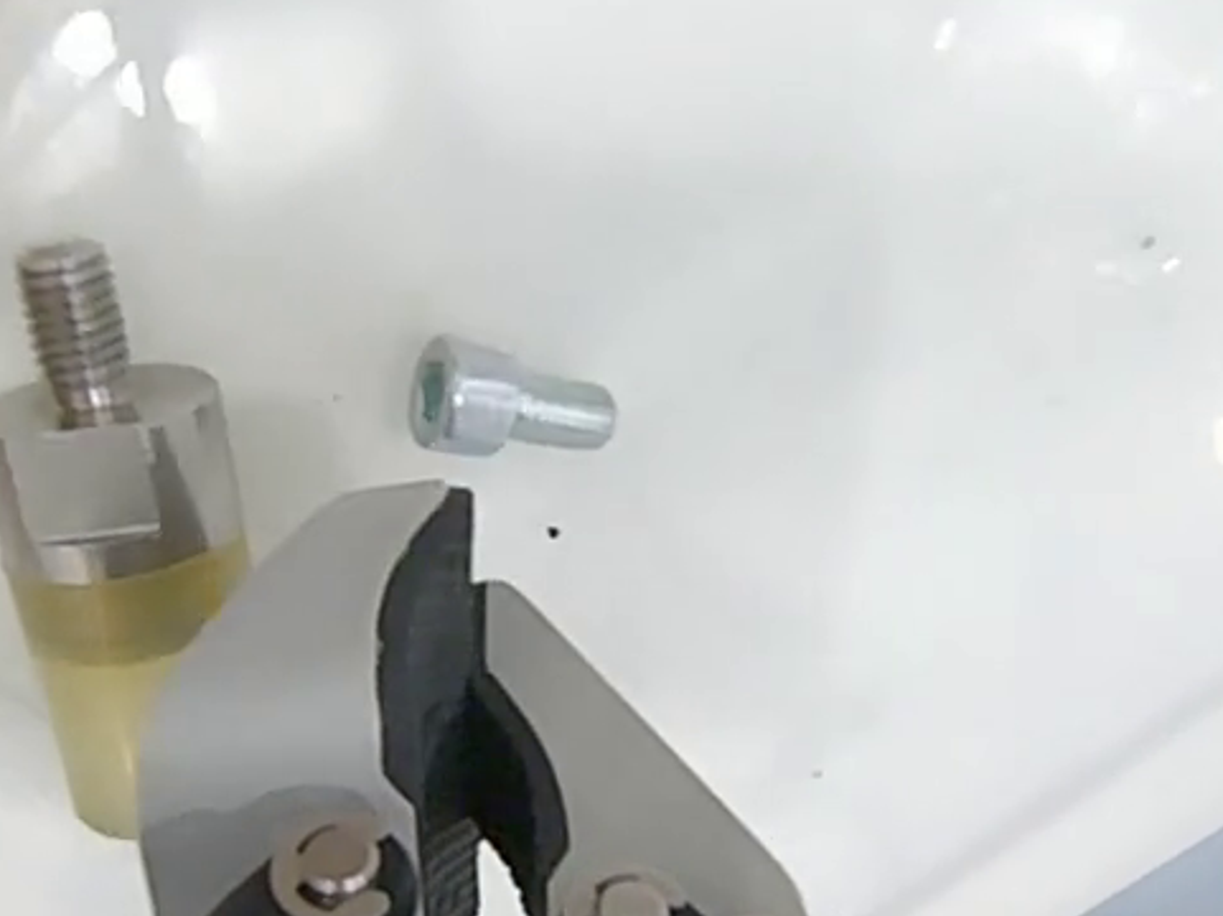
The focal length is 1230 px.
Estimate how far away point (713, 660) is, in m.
0.16
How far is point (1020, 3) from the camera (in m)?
0.12
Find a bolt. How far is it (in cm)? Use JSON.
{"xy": [476, 403], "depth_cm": 13.2}
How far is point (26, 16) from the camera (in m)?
0.11
